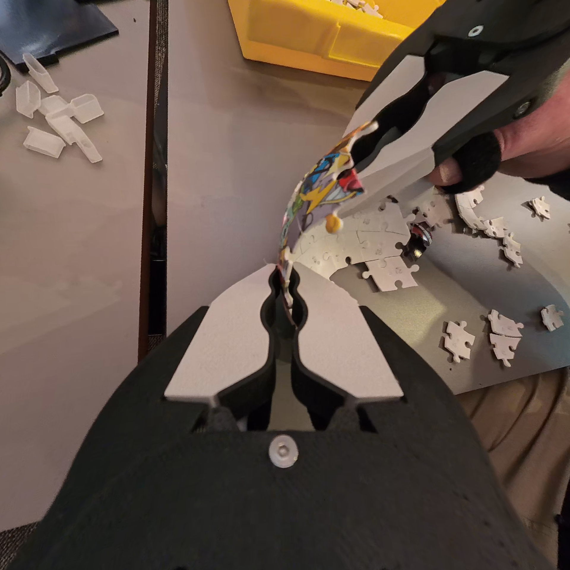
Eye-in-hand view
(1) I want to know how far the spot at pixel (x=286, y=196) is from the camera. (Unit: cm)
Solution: 18.3 cm.
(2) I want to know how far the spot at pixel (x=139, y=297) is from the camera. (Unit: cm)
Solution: 14.4 cm.
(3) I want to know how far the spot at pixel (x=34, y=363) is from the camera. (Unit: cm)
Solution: 12.1 cm.
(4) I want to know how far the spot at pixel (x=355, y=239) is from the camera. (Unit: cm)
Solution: 18.3 cm.
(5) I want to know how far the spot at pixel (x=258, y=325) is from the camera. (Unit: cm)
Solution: 8.5 cm.
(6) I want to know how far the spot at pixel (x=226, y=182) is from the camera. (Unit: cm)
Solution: 16.8 cm.
